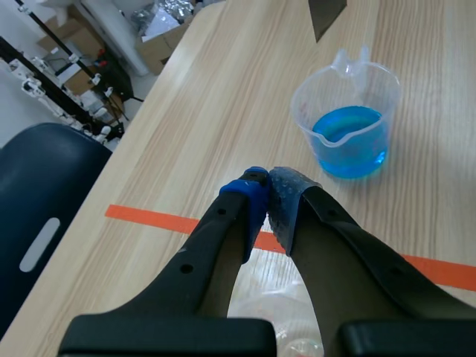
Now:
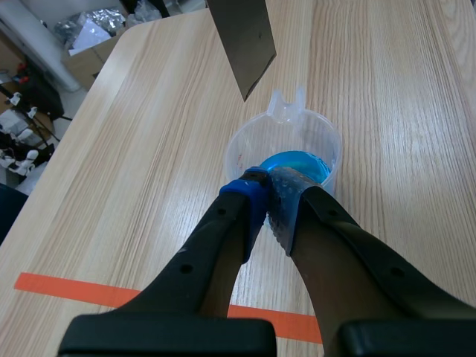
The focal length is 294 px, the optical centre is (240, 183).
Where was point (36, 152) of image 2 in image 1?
[108, 128]
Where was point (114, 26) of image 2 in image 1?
[182, 14]
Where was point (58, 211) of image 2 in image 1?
[140, 158]
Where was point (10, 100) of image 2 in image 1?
[92, 80]
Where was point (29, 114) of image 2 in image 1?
[106, 93]
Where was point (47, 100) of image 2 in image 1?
[120, 82]
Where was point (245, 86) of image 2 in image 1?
[318, 29]
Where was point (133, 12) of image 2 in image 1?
[201, 0]
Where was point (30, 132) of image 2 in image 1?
[104, 111]
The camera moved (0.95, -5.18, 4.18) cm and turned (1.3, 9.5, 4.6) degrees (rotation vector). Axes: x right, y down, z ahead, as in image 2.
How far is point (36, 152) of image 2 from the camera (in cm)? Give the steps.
In image 1: (108, 128)
Lens distortion: small
Corrected for the turn = (108, 128) rotated by (-1.3, -9.5, -4.6) degrees = (41, 144)
Shift in y = 144 - 152 = -8 px, too small to triangulate
Depth ~ 161.7 cm
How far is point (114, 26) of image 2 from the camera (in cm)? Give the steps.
In image 1: (182, 14)
Lens distortion: small
Corrected for the turn = (182, 14) rotated by (-1.3, -9.5, -4.6) degrees = (116, 22)
Shift in y = 22 - 26 = -4 px, too small to triangulate
Depth ~ 196.7 cm
